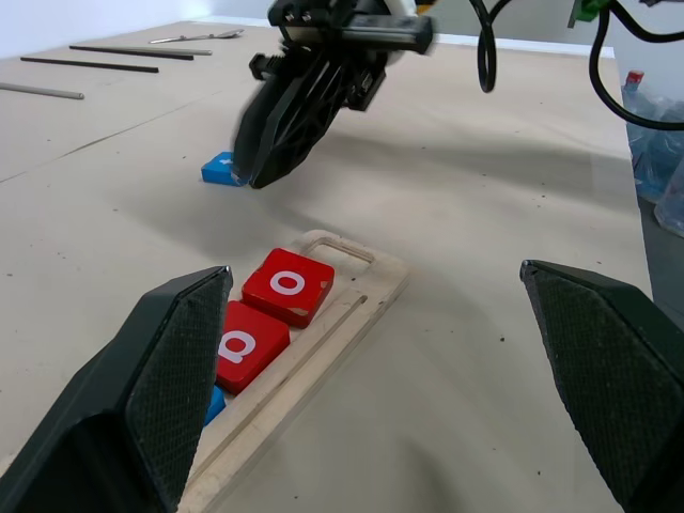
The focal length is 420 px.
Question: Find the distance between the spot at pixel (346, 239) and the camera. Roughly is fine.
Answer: The depth is 21 cm.

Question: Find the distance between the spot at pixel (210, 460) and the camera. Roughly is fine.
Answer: The depth is 13 cm.

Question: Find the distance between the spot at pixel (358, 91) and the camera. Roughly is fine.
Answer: The depth is 21 cm.

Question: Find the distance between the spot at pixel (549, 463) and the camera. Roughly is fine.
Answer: The depth is 13 cm.

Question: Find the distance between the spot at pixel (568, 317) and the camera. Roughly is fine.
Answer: The depth is 8 cm.

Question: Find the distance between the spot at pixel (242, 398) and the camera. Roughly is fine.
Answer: The depth is 14 cm.

